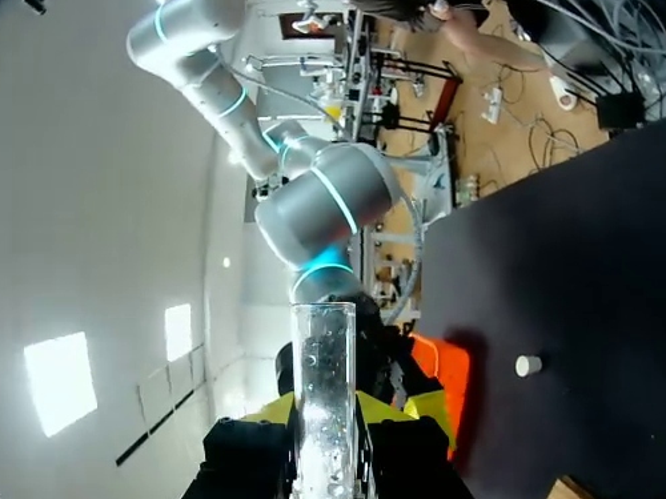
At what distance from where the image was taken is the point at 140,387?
1.918 metres

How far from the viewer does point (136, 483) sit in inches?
54.37

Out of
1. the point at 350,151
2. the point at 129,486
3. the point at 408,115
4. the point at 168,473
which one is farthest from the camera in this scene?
the point at 408,115

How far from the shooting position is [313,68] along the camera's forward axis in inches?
173.69

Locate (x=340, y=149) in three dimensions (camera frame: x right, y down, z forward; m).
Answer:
(0.010, -0.127, 0.344)

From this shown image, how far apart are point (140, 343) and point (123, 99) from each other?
2205 mm

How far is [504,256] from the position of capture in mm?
336

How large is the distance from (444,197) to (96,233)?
261.0 centimetres

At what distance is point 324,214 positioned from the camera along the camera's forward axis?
335 mm

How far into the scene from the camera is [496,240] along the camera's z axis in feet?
1.176

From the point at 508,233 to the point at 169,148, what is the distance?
322.8 cm

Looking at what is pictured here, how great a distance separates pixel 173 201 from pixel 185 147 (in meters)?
0.736

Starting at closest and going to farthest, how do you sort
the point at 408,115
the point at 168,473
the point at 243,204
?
1. the point at 168,473
2. the point at 408,115
3. the point at 243,204

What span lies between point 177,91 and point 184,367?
330.9cm

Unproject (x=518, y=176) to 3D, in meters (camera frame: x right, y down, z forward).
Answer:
(0.975, -0.423, 1.233)

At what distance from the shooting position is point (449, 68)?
184.0cm

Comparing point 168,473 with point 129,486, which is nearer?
point 129,486

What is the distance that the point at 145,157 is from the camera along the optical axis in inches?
85.32

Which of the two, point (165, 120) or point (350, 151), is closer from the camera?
point (350, 151)

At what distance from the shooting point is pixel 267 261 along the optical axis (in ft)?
16.860

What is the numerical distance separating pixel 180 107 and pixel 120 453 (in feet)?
11.791

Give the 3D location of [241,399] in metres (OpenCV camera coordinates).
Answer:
(-1.788, 2.893, 4.743)

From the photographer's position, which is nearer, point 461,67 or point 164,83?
point 461,67
